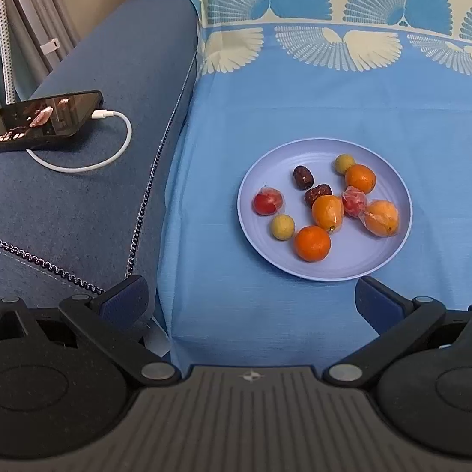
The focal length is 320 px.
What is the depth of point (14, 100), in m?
0.54
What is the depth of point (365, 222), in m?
0.33
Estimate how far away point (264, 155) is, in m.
0.39
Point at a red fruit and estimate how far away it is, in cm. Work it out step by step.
Pixel: (267, 202)
Edge pixels: (257, 214), (277, 190)
Span in the image = √((277 − 257)² + (214 − 190)²) = 31 px
Real span ≈ 3.4 cm
Depth = focal length × real span / span in the image = 320 × 3.4 / 31 = 35.1 cm
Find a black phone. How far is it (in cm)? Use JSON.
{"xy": [36, 123], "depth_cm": 26.2}
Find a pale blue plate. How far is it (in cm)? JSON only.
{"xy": [357, 252], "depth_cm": 32.7}
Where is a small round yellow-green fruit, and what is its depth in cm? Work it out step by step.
Pixel: (283, 223)
Edge pixels: (282, 214), (282, 240)
Span in the image = 240 − 214 = 26 px
Real span ≈ 2.8 cm
Depth = focal length × real span / span in the image = 320 × 2.8 / 26 = 34.5 cm
